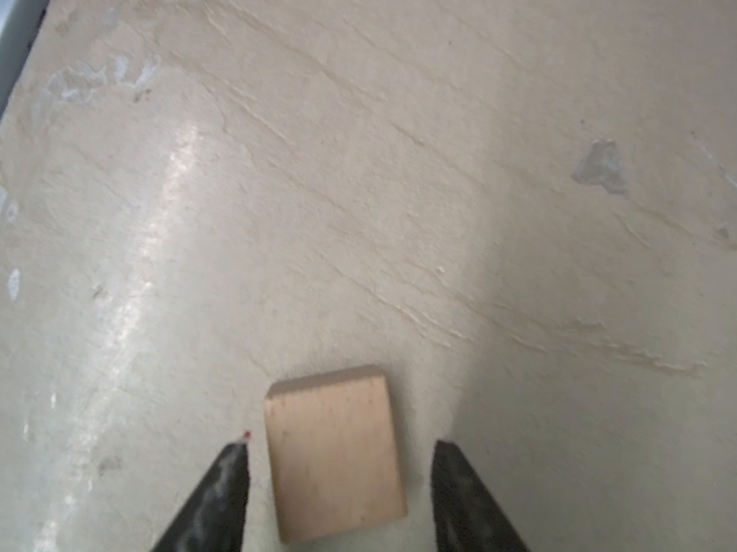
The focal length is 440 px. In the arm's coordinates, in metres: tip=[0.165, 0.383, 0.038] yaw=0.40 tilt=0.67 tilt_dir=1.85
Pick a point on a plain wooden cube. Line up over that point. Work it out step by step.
Plain wooden cube: at (345, 449)
Spot straight below the gripper: (335, 476)
Error right in the image ≈ 0.001 m
Error up in the image ≈ 0.006 m
Image right, in the arm's axes = (cos(yaw), sin(yaw)) = (cos(0.40), sin(0.40)) = (0.921, 0.389)
Image up, in the arm's axes = (-sin(yaw), cos(yaw)) = (-0.389, 0.921)
Move = error right · image right + error up · image up = 0.001 · (0.921, 0.389) + 0.006 · (-0.389, 0.921) = (-0.001, 0.006) m
New position = tip + move = (0.165, 0.383) + (-0.001, 0.006) = (0.164, 0.389) m
Length of the move = √((-0.001)² + 0.006²) = 0.006 m
Lined up before the move (within 0.02 m)? 0.006 < 0.02, so yes
